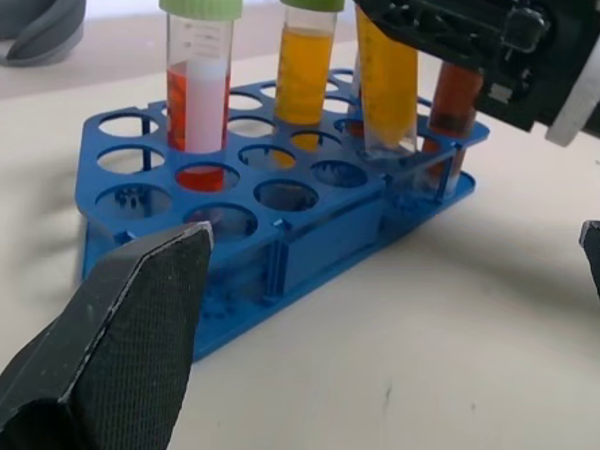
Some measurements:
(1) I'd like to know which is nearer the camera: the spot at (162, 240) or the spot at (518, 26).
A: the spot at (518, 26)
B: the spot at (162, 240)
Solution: B
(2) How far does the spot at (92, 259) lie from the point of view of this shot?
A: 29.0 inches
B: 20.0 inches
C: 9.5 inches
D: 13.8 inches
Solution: C
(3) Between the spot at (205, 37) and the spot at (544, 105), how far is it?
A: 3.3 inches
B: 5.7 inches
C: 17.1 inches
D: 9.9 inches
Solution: B
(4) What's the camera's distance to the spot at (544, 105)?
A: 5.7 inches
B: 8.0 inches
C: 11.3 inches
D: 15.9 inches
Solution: B
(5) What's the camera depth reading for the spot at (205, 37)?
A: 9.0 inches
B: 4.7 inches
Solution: A
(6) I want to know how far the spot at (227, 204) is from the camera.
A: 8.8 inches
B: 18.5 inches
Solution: A
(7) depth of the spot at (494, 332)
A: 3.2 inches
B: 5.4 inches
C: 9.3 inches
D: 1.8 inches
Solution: C
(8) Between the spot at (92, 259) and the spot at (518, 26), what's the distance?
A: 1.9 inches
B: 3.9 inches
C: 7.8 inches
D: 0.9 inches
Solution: C
